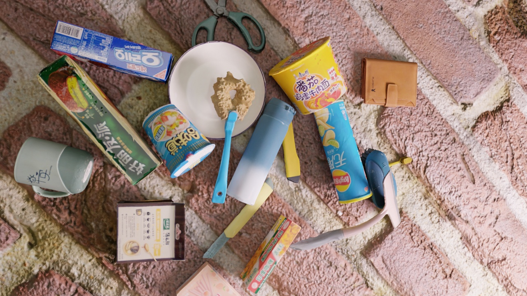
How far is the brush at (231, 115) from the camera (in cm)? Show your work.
Edges: (247, 83), (212, 202)
Physical size across the view: about 23.8 cm
Apparent size = sqrt((247 - 212)^2 + (202 - 83)^2) = 124 px
Focal length: about 380 px
Distance = focal length * physical size / apparent size = 380 * 23.8 / 124 = 72.9 cm
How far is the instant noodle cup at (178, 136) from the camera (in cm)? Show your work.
Edges: (161, 106), (195, 166)
Physical size across the view: about 12.5 cm
Apparent size = sqrt((195 - 161)^2 + (166 - 106)^2) = 69 px
Distance = focal length * physical size / apparent size = 380 * 12.5 / 69 = 68.8 cm
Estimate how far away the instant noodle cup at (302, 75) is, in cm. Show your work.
Edges: (268, 74), (329, 37)
Physical size across the view: about 14.5 cm
Apparent size = sqrt((329 - 268)^2 + (74 - 37)^2) = 71 px
Distance = focal length * physical size / apparent size = 380 * 14.5 / 71 = 77.6 cm
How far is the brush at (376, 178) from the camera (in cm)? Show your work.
Edges: (367, 149), (383, 207)
Physical size across the view: about 13.0 cm
Apparent size = sqrt((383 - 367)^2 + (207 - 149)^2) = 60 px
Distance = focal length * physical size / apparent size = 380 * 13.0 / 60 = 82.3 cm
